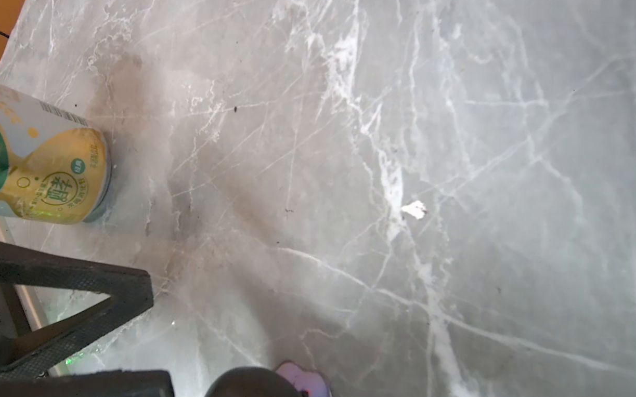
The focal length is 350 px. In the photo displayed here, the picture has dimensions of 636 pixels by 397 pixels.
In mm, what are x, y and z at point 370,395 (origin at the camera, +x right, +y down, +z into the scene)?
(18, 66, 124)

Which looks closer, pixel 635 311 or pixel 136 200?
pixel 635 311

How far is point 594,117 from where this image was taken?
0.116 metres

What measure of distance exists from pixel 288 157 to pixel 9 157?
0.136m

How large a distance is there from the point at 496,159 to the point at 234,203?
0.350 ft

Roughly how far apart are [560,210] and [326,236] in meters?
0.075

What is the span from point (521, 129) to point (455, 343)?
67 mm

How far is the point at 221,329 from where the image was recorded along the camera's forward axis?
0.154m

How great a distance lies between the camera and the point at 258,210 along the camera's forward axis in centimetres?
15.8

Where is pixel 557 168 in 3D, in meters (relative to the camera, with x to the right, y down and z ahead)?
(0.071, -0.008, 0.117)

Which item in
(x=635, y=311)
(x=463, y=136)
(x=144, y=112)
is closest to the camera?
(x=635, y=311)

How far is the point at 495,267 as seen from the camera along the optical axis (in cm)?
11.8

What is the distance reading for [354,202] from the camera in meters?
0.140

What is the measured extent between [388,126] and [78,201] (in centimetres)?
17.4

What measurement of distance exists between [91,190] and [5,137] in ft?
0.159

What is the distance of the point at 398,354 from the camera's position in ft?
0.405

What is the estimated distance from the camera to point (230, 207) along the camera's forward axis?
165 mm

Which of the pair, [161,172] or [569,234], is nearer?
[569,234]

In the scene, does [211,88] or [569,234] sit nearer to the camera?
[569,234]

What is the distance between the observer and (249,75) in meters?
0.175

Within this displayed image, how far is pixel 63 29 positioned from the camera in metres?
0.266

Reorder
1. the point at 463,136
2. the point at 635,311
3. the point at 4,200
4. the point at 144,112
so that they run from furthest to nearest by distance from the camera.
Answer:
the point at 144,112 > the point at 4,200 > the point at 463,136 > the point at 635,311

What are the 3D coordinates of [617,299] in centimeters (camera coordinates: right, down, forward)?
(8.0, 2.6, 10.5)
